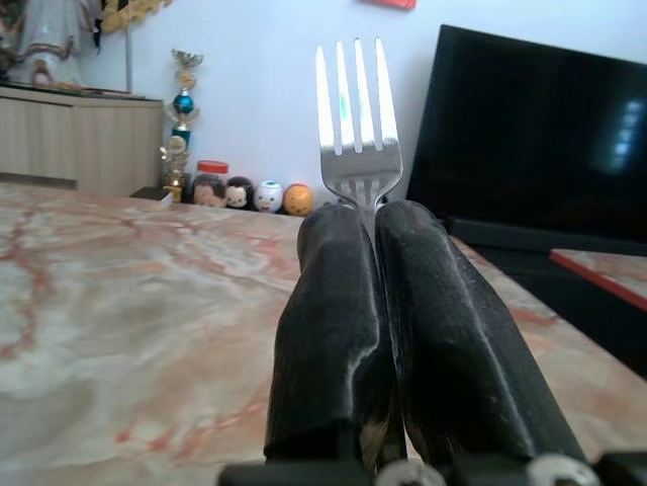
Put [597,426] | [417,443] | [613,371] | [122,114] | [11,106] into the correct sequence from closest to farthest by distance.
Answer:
[417,443]
[597,426]
[613,371]
[11,106]
[122,114]

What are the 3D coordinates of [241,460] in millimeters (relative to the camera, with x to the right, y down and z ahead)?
(-46, 122, 225)

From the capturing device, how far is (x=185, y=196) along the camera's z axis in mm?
1315

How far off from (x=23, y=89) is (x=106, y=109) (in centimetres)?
15.5

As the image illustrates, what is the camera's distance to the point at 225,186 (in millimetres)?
1316

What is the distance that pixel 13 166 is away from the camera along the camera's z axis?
31.87 inches

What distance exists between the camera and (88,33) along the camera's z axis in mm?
1187

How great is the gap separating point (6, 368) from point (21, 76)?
3.544 ft

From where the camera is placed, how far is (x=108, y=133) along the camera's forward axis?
3.054 feet

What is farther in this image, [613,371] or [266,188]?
[266,188]

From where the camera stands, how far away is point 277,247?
1.943ft

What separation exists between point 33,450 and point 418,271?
0.246 meters

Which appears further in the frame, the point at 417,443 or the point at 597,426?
the point at 597,426

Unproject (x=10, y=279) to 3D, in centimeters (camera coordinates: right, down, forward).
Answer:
(-29.8, 4.1, 38.7)

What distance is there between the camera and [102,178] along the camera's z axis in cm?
92.2

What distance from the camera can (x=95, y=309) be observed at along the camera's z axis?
0.357m

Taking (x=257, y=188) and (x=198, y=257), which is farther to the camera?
(x=257, y=188)

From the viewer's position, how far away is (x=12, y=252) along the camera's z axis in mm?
447

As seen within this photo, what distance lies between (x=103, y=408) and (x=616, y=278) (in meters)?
0.803

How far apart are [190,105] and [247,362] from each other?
3.880 feet

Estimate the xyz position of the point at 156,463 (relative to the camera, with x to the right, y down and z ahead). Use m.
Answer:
(-0.090, 0.120, 0.216)

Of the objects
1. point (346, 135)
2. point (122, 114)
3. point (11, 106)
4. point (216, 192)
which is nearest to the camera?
point (346, 135)

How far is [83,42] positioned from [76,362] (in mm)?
1223
